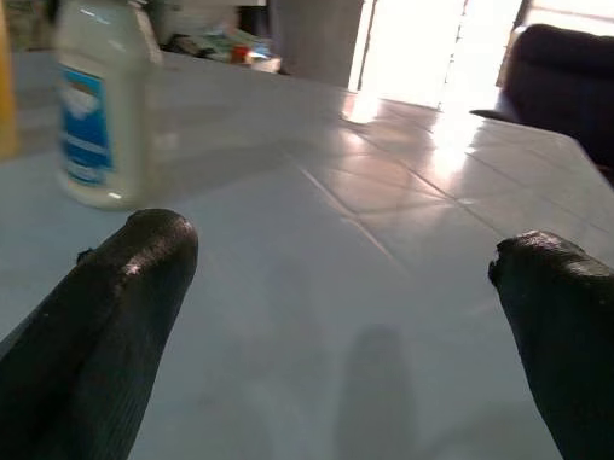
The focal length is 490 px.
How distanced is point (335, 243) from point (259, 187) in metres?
0.086

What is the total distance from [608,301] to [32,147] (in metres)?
0.378

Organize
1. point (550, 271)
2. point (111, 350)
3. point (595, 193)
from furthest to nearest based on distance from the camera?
1. point (595, 193)
2. point (550, 271)
3. point (111, 350)

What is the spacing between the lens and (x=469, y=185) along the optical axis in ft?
1.460

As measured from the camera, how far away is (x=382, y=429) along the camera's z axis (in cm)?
17.9

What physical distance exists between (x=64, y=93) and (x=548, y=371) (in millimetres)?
263

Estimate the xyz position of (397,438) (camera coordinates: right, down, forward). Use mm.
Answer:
(32, 74, 176)

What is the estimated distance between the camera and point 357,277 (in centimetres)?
26.9

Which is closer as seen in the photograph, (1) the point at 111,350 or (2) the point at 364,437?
(1) the point at 111,350

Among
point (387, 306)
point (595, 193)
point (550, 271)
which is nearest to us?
point (550, 271)

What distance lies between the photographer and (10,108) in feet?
1.052

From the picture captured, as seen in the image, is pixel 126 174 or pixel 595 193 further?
pixel 595 193

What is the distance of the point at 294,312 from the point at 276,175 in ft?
0.571

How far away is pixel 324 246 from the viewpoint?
0.294 meters

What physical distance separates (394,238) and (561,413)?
0.803 ft

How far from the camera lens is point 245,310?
0.224 meters

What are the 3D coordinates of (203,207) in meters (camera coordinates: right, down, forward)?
(-0.066, -0.015, 0.310)

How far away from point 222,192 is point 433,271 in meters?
0.149

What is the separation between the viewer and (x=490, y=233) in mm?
355

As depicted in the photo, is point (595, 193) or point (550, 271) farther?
point (595, 193)

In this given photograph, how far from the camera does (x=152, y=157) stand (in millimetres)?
291

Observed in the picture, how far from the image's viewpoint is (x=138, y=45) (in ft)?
0.822

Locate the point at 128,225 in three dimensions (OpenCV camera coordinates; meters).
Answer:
(-0.032, -0.001, 0.088)
